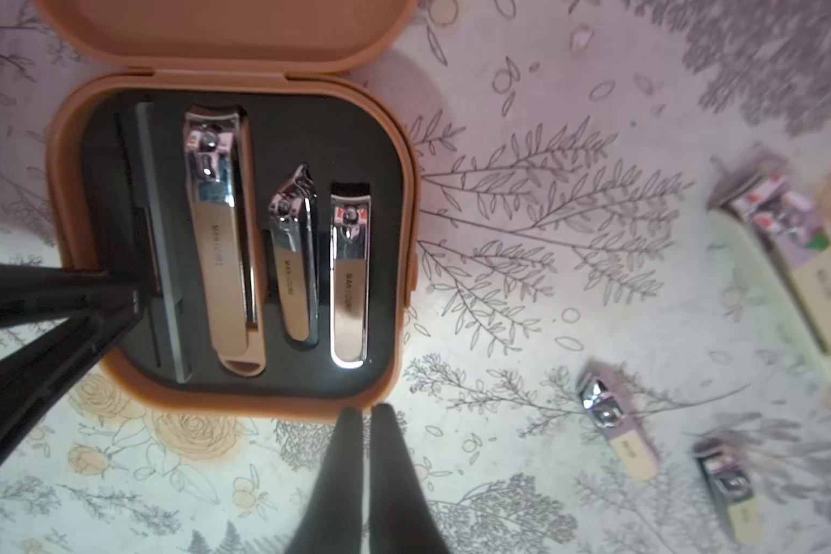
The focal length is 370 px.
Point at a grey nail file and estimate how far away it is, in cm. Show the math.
Pixel: (170, 289)
Endpoints: (140, 104), (185, 382)
Apparent span = sqrt((185 - 140)^2 + (382 - 104)^2) = 282 px
Actual span: about 8.8 cm
Distance = focal length * actual span / apparent span = 370 * 8.8 / 282 = 11.5 cm
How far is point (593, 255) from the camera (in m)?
0.127
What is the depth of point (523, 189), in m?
0.121
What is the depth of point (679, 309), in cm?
13.1
